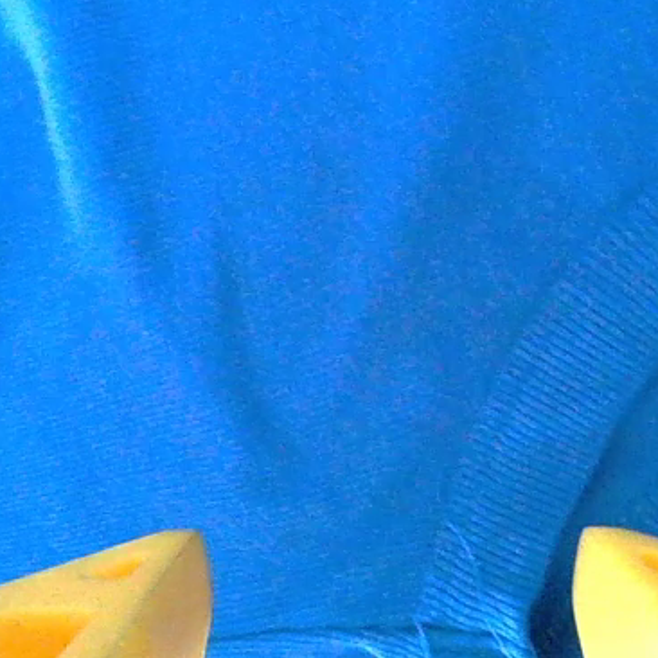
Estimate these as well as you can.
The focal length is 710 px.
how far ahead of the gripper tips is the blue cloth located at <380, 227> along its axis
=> 0.069 m
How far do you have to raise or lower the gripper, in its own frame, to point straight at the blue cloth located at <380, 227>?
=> 0.022 m up
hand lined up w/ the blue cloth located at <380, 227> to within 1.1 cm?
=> No
